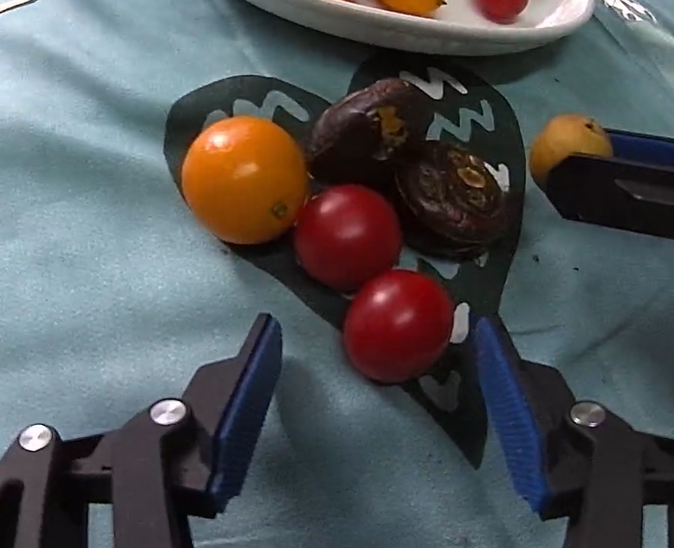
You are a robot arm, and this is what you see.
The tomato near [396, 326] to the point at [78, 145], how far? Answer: About 129 mm.
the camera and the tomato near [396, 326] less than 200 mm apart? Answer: Yes.
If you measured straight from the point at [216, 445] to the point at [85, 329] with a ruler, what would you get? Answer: About 71 mm.
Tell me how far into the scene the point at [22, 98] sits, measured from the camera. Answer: About 154 mm.
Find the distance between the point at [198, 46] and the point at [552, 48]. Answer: About 190 mm.
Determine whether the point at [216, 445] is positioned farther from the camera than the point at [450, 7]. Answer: No.
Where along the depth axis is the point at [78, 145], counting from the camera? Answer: About 149 mm.
